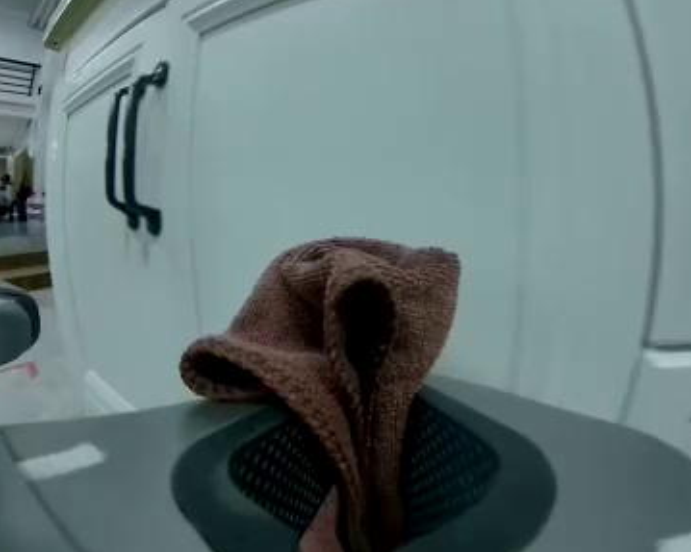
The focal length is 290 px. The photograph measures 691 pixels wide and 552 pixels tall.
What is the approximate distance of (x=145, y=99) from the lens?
0.177 metres

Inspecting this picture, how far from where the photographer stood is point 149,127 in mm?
178

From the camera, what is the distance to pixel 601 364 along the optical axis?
3.55 inches

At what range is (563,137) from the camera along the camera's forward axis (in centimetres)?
8.0

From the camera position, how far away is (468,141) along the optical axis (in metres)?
0.097

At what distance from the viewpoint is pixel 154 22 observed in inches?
6.48

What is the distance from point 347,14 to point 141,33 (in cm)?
21.0

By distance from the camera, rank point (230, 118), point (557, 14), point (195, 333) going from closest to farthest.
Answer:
point (557, 14) → point (230, 118) → point (195, 333)

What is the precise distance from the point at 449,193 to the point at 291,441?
0.329 feet

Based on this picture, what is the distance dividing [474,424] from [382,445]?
0.107 feet

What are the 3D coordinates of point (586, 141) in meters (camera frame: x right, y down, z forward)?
(0.086, -0.046, 0.076)

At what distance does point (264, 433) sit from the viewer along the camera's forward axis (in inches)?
2.77

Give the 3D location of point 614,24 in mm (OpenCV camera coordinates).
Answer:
(101, -92, 57)

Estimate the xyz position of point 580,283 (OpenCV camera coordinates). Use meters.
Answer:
(0.086, 0.006, 0.089)

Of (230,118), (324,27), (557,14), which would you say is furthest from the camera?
(230,118)

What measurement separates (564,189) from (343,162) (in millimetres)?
91

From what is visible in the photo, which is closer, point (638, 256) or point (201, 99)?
point (638, 256)

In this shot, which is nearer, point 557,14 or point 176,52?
point 557,14

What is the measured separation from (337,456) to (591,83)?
0.509 feet

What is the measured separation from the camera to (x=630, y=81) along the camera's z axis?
0.062 m

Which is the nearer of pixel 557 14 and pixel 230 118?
pixel 557 14

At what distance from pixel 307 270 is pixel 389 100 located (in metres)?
0.077

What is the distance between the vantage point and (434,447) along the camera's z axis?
0.257 feet
